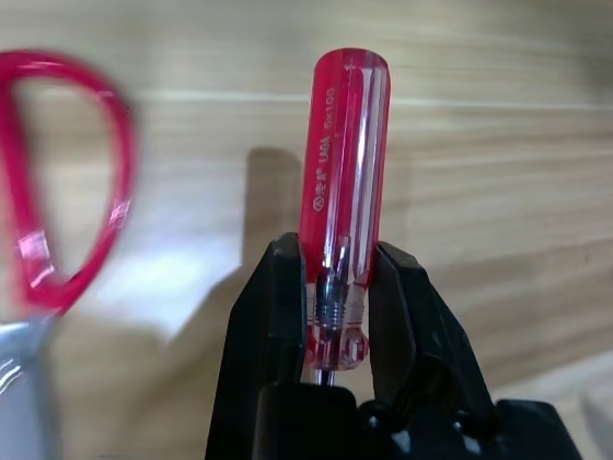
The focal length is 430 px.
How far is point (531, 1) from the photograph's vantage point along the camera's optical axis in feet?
0.80

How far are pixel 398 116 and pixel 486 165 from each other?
0.161 feet

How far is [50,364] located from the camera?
5.08 inches

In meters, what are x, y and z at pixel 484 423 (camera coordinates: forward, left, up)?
(0.066, -0.027, -0.030)

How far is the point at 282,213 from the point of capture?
0.539 ft

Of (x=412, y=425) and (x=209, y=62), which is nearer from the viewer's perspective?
(x=412, y=425)

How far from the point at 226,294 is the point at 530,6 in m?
0.23

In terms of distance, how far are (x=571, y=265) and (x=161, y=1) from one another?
21.7 centimetres

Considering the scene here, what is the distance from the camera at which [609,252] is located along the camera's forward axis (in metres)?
0.21

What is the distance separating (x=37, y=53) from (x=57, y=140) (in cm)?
3.2

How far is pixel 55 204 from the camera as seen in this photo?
140mm

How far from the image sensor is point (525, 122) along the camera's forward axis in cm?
21.9

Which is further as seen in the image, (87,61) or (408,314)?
(87,61)

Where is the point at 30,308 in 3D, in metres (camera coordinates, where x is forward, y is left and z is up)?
(0.130, 0.085, -0.024)

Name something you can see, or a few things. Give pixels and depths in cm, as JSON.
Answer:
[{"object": "slim red-handled screwdriver", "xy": [348, 162], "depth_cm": 11.2}]

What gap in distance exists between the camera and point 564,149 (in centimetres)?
22.3

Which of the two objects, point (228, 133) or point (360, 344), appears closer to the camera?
point (360, 344)

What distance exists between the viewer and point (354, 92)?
114 millimetres
